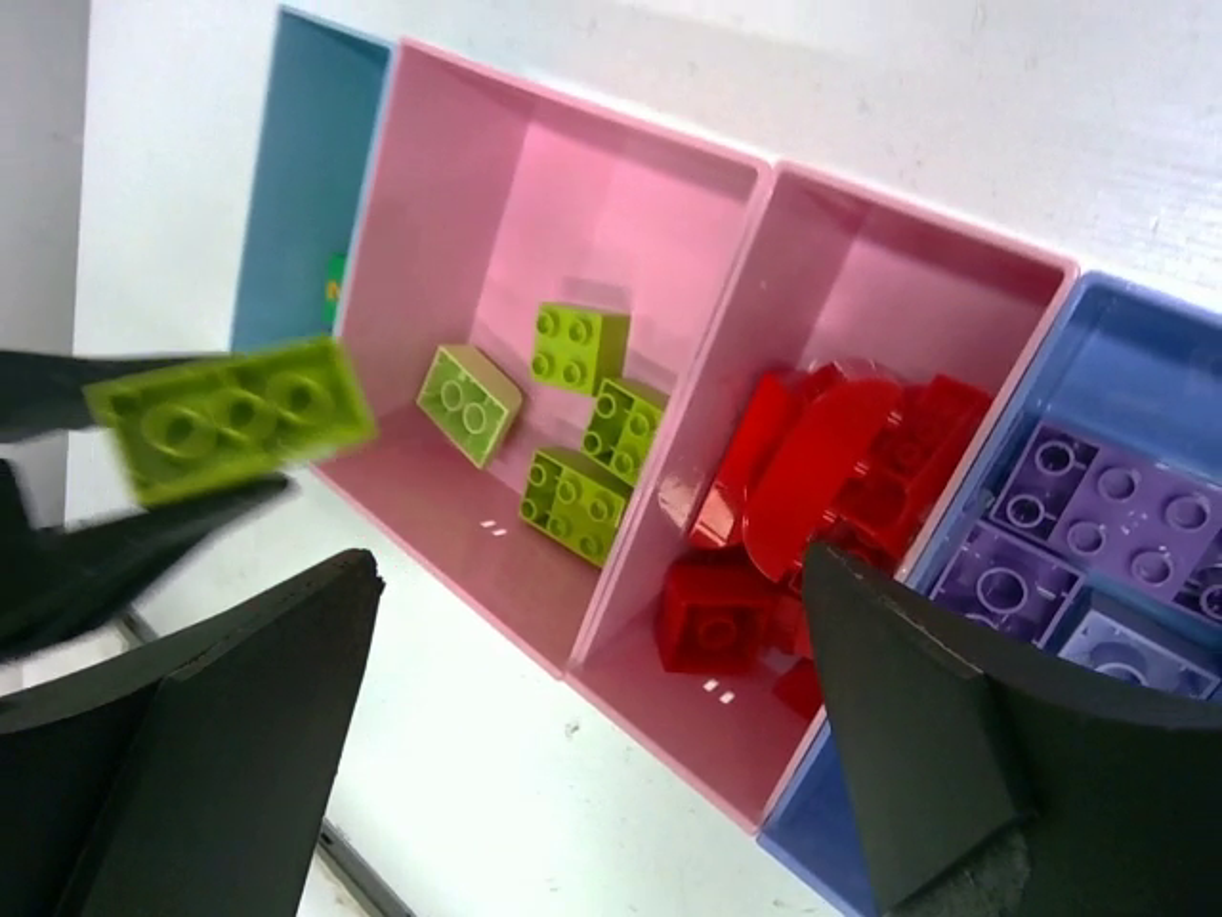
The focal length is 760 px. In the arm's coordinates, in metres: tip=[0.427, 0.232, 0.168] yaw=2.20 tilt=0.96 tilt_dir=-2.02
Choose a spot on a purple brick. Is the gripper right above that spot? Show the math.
Purple brick: at (1054, 463)
Going straight down, the gripper lands at: (742, 519)
Gap right in the image ≈ 0.071 m
Gap up in the image ≈ 0.015 m
Image right, in the arm's axes = (cos(yaw), sin(yaw)) = (cos(2.20), sin(2.20)) = (-0.589, 0.808)
Image up, in the arm's axes = (-sin(yaw), cos(yaw)) = (-0.808, -0.589)
Move = gap right * image right + gap up * image up = 0.071 * (-0.589, 0.808) + 0.015 * (-0.808, -0.589) = (-0.054, 0.049) m
Target = tip + move = (0.427, 0.232) + (-0.054, 0.049) = (0.373, 0.281) m
Distance to move = sqrt((-0.054)^2 + 0.049^2) = 0.073 m
Lined up (within 0.02 m)? 0.073 >= 0.02, so no
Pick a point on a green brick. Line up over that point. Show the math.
Green brick: at (197, 428)
Going straight down, the gripper lands at: (742, 519)
Gap right in the image ≈ -0.121 m
Gap up in the image ≈ 0.026 m
Image right, in the arm's axes = (cos(yaw), sin(yaw)) = (cos(2.20), sin(2.20)) = (-0.589, 0.808)
Image up, in the arm's axes = (-sin(yaw), cos(yaw)) = (-0.808, -0.589)
Move = gap right * image right + gap up * image up = -0.121 * (-0.589, 0.808) + 0.026 * (-0.808, -0.589) = (0.050, -0.113) m
Target = tip + move = (0.427, 0.232) + (0.050, -0.113) = (0.477, 0.119) m
Distance to move = sqrt(0.050^2 + (-0.113)^2) = 0.124 m
Already lined up (within 0.02 m)? 0.124 >= 0.02, so no
